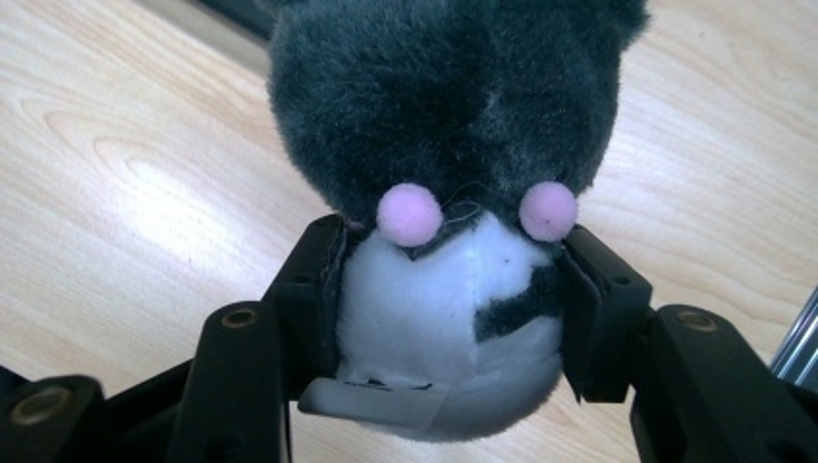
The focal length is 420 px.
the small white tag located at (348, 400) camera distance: 74 millimeters
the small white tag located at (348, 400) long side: 24 millimeters
